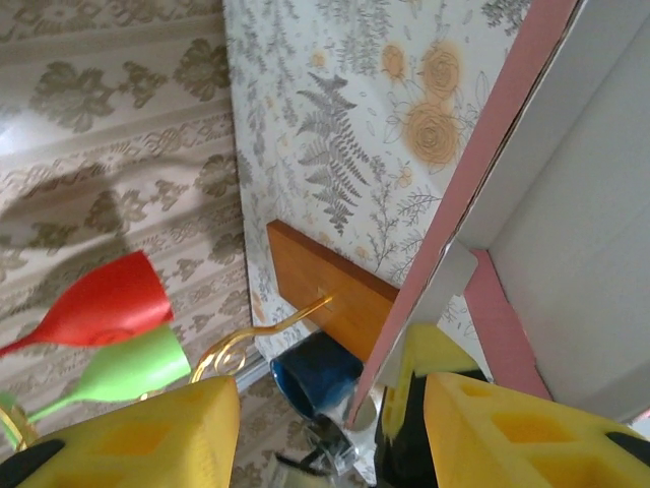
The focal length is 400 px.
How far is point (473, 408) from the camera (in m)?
0.072
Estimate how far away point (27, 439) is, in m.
0.365
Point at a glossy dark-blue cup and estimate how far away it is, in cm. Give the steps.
Location: (317, 373)
Endpoints: (297, 343), (340, 402)
Size in pixels = √((340 - 297)² + (402 - 343)²) = 73 px
Physical size ≈ 8.7 cm
Depth = focal length · physical size / size in pixels = 400 · 8.7 / 73 = 47.7 cm
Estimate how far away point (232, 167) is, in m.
0.545
